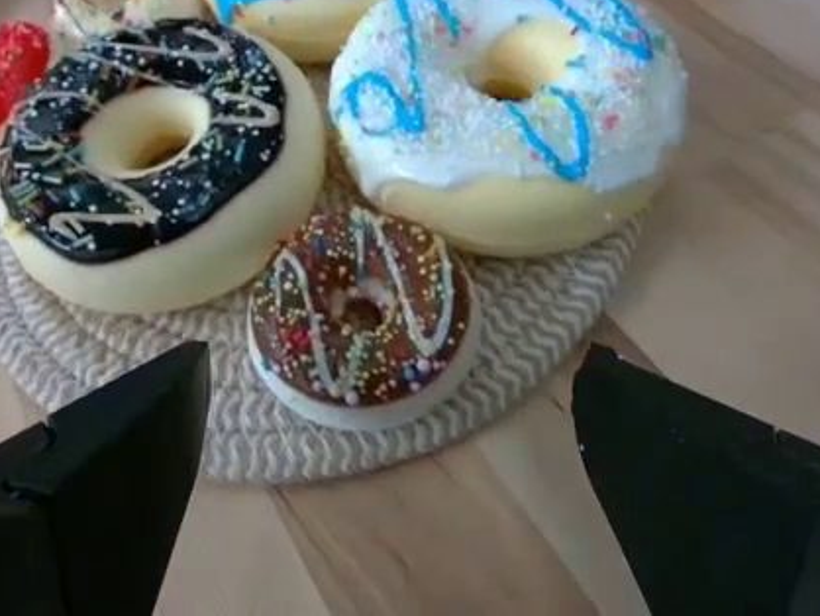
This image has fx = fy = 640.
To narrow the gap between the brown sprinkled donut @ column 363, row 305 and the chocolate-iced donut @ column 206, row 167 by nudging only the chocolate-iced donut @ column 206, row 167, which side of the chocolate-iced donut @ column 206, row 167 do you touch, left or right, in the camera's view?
Left

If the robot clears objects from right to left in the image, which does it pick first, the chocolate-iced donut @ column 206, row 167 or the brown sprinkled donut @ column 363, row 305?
The brown sprinkled donut

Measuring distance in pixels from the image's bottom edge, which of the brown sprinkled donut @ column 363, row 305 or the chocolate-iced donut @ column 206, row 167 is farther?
The chocolate-iced donut

